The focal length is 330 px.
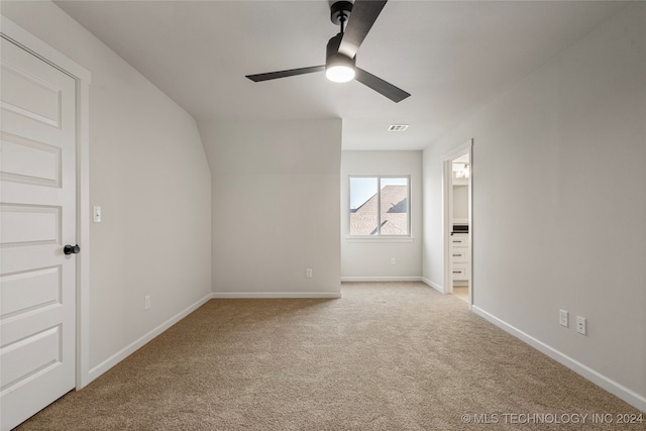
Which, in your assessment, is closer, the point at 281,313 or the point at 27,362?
the point at 27,362

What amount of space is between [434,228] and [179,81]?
4.13 m

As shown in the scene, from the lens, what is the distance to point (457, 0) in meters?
1.88

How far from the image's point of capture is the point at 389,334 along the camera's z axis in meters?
3.13

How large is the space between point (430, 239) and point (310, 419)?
4206 millimetres

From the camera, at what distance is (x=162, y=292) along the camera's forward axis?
321 centimetres

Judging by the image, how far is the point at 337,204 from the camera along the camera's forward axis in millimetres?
4637

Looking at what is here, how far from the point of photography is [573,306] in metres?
2.39

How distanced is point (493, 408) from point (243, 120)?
3.78 m

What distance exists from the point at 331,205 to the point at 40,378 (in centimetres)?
344

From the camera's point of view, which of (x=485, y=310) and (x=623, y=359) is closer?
(x=623, y=359)

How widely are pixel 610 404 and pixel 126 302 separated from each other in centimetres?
335

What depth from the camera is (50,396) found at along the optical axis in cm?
192

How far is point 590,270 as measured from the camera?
7.36 ft

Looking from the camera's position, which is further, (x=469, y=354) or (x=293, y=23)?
(x=469, y=354)

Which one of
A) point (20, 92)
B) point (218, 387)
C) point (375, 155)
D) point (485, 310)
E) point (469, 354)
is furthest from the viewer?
point (375, 155)

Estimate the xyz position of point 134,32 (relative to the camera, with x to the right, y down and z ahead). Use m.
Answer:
(-1.27, -1.24, 2.23)

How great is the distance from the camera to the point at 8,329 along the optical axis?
167 centimetres

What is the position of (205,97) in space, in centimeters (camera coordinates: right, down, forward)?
(-120, -121, 337)

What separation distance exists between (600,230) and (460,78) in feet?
5.34

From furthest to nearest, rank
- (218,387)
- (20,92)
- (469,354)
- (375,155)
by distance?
(375,155) → (469,354) → (218,387) → (20,92)

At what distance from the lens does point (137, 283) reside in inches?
110

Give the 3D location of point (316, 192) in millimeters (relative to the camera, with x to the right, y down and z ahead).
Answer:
(-93, -328, 4656)
